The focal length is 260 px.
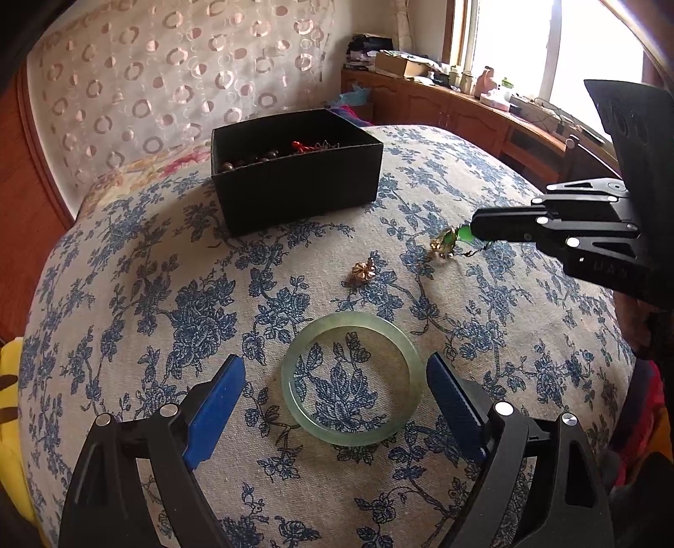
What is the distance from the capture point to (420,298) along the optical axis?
15.9 cm

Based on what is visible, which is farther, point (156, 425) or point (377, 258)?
point (377, 258)

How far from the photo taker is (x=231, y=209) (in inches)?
6.59

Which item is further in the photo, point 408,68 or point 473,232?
point 408,68

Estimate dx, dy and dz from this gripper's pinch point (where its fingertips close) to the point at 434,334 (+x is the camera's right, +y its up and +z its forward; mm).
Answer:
(58, 7, 13)

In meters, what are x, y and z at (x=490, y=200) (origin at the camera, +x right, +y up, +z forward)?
(0.170, 0.095, 0.240)

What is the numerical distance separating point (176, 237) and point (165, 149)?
1968mm

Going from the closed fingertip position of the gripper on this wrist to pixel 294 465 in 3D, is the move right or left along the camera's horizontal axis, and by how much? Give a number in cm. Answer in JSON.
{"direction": "left", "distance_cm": 1.9}

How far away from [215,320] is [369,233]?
0.126m

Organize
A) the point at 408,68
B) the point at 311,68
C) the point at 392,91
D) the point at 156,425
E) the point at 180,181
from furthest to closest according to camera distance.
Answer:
1. the point at 311,68
2. the point at 392,91
3. the point at 408,68
4. the point at 180,181
5. the point at 156,425

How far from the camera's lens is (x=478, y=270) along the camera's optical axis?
0.175 metres

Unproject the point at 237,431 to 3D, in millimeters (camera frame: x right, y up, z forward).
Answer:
(-49, -71, 107)

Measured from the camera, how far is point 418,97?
4.030ft

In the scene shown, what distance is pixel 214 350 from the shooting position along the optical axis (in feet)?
0.436

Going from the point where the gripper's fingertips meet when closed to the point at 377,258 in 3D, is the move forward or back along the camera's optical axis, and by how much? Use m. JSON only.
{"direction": "forward", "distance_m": 0.048}

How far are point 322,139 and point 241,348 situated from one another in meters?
0.240

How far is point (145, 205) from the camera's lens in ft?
0.747

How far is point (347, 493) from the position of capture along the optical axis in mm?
91

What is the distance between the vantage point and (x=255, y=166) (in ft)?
0.493

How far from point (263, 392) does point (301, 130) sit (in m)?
0.263

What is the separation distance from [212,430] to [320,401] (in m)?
0.059

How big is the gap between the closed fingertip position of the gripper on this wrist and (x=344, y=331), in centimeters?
1.7

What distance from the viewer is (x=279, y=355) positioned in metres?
0.134

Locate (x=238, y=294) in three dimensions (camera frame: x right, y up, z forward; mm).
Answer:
(-63, -5, 157)

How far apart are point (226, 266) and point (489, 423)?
176 millimetres

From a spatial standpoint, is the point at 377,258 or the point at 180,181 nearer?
the point at 377,258

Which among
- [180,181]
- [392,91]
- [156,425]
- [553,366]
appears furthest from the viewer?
[392,91]
